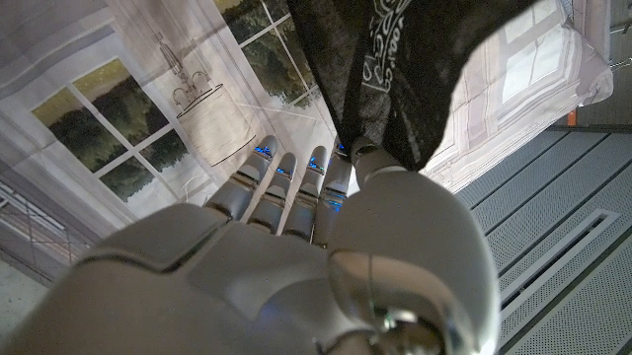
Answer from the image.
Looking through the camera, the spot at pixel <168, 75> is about 40.3 centimeters away.
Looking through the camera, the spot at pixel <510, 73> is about 54.5 centimeters away.
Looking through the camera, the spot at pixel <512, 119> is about 61.9 centimeters away.
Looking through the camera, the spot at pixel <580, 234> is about 106.5 centimeters away.
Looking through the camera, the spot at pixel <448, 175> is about 62.7 centimeters away.
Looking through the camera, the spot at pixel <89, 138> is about 39.7 centimeters away.
